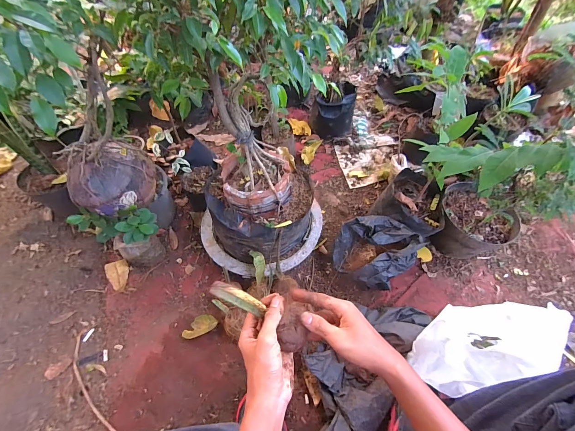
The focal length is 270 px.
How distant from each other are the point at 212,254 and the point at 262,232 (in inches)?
8.05

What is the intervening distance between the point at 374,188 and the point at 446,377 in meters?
0.619

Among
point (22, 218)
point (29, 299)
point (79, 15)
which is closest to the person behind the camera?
point (79, 15)

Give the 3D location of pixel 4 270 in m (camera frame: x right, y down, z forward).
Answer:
(-0.865, 0.169, 0.876)

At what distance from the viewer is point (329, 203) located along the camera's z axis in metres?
0.959

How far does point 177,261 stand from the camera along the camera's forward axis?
0.869 meters

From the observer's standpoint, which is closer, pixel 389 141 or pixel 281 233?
pixel 281 233

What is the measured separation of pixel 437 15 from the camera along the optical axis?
3.174 feet

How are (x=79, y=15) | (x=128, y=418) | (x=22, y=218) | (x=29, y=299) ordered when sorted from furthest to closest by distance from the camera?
(x=22, y=218) → (x=29, y=299) → (x=128, y=418) → (x=79, y=15)

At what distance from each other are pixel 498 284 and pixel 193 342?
0.886 metres

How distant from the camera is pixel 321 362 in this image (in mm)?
647

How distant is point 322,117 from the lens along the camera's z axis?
1.077 metres

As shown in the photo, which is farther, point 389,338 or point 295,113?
point 295,113

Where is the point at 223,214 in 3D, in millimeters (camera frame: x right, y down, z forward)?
(-162, -2, 714)

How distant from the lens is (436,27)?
969mm

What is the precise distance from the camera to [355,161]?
1.074m

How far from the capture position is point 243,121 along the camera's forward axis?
0.582m

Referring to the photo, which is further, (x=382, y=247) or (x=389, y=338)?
(x=382, y=247)

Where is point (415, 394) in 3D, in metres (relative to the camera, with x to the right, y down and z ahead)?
(0.159, 0.219, 0.331)

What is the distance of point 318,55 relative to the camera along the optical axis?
1.488 ft

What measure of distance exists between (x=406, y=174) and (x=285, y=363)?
647mm

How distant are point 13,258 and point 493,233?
1445 mm

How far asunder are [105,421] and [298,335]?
0.626 m
